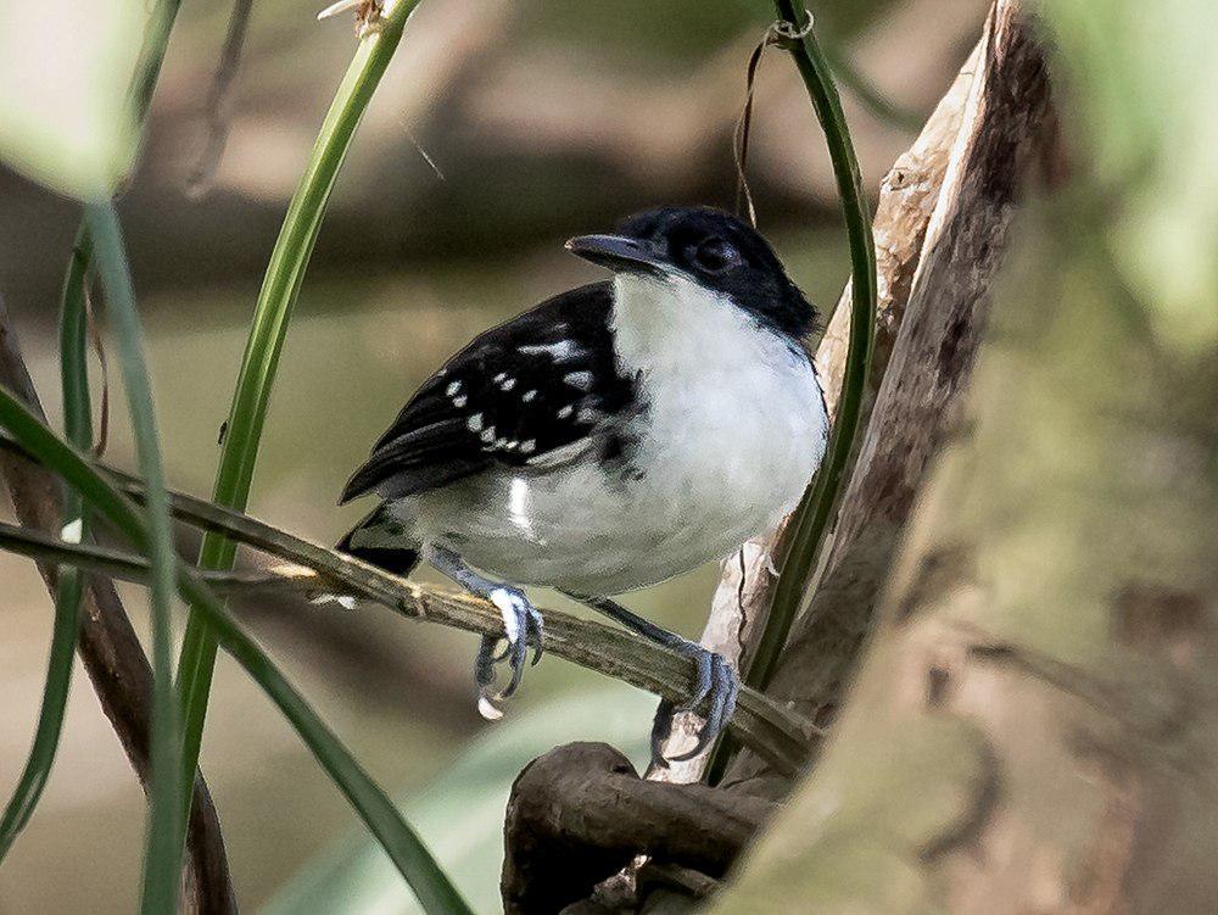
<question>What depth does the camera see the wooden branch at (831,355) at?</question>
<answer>It's about 16.0 inches away.</answer>
